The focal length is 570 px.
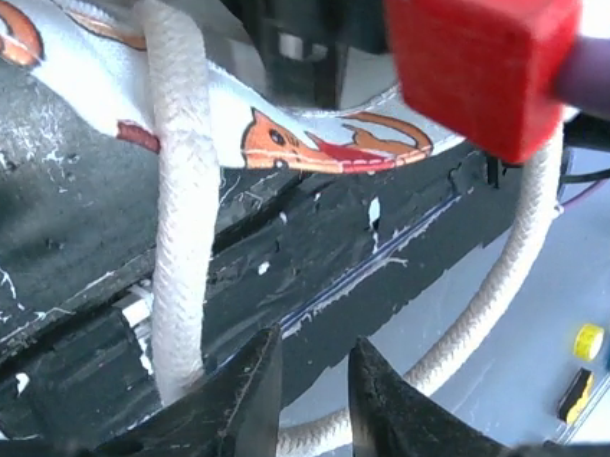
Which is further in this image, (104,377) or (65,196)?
(104,377)

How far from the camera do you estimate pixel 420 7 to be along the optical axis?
101mm

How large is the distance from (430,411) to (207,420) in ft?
0.115

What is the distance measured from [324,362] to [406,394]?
266mm

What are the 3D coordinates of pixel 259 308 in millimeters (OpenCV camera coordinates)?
(-25, 44, 309)

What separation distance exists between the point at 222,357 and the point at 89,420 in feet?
0.240

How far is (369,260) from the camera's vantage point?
1.190 feet

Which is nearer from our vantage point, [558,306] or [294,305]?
[294,305]

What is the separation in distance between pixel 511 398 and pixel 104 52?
23.00 inches

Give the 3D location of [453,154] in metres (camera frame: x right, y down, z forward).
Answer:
(0.106, -0.052, 0.403)

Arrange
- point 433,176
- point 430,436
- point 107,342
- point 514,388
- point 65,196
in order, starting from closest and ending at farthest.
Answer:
point 430,436 < point 65,196 < point 107,342 < point 433,176 < point 514,388

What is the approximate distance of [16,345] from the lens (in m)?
0.225

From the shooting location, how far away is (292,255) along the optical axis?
318 mm

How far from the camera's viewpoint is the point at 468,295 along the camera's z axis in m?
0.464

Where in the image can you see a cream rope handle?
(184, 207)

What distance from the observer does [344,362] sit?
370 mm

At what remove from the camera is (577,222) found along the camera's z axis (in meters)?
0.586

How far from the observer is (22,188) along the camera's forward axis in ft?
0.695
